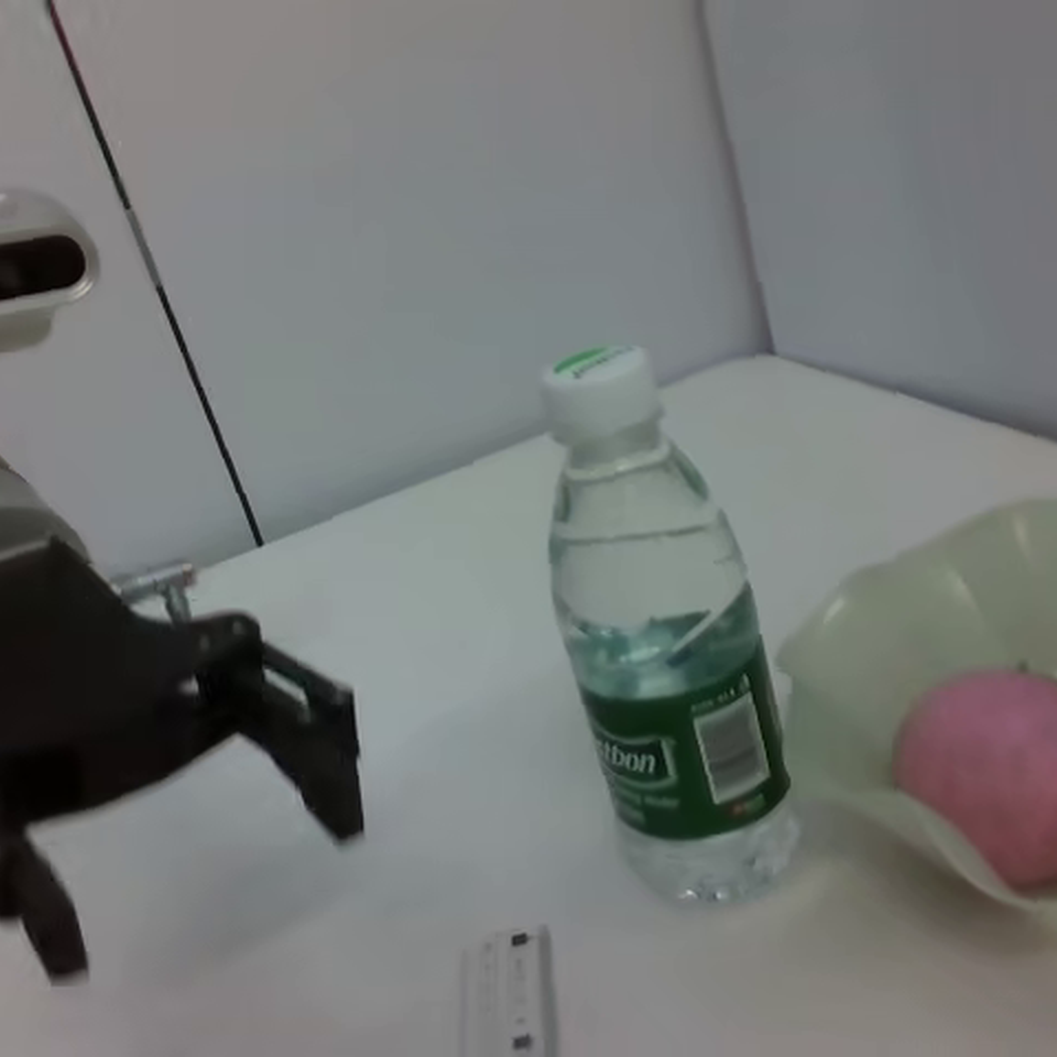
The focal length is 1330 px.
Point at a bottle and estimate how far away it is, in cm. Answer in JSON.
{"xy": [659, 703], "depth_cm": 39.3}
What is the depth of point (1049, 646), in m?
0.471
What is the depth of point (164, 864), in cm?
53.4
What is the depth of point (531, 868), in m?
0.467
